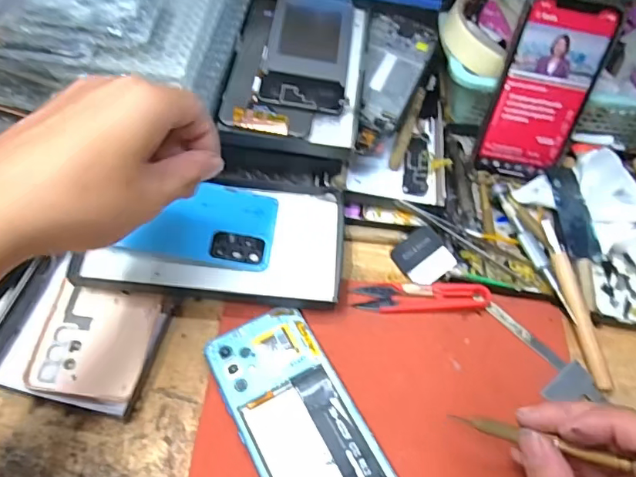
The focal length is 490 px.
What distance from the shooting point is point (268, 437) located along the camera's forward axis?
12.06 inches

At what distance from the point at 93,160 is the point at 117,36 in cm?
11.7

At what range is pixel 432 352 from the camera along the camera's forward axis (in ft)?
1.146

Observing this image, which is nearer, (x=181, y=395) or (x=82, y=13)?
(x=82, y=13)

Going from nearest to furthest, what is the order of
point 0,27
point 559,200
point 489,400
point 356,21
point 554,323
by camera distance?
point 0,27
point 489,400
point 554,323
point 559,200
point 356,21

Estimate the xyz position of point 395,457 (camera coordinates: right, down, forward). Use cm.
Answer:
(4.8, 13.6, 30.9)

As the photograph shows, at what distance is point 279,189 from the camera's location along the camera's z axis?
1.321 feet

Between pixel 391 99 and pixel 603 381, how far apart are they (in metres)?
0.265

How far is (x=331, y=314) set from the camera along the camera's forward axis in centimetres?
35.8

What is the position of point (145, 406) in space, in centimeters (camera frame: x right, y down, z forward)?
(-11.4, 11.0, 32.2)

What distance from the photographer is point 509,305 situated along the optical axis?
37.4cm

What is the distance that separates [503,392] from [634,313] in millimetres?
133

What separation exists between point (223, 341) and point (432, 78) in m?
0.320

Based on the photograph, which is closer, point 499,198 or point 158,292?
point 158,292

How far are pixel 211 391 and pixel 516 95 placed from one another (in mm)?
324

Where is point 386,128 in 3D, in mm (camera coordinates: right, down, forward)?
(56, -90, 403)

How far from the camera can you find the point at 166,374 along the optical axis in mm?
333

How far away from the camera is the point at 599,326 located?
1.238 feet

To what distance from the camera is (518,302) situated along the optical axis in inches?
14.76

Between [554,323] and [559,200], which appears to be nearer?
[554,323]

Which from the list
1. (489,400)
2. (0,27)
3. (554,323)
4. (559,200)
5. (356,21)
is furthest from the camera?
(356,21)

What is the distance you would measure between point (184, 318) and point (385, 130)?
0.710 ft

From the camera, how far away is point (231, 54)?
0.393 meters
